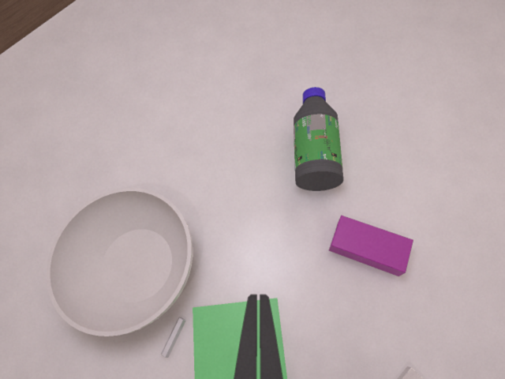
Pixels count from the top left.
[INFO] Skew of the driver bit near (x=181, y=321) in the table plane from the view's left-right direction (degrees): 66°
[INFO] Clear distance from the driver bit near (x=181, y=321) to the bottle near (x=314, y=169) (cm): 19.9 cm
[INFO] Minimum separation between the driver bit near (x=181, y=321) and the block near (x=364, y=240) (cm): 17.9 cm
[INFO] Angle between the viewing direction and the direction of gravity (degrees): 24°
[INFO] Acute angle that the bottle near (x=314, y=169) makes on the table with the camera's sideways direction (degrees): 89°
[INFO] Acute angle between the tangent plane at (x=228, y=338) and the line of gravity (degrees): 90°
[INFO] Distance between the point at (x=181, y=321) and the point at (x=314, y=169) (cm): 22.2 cm
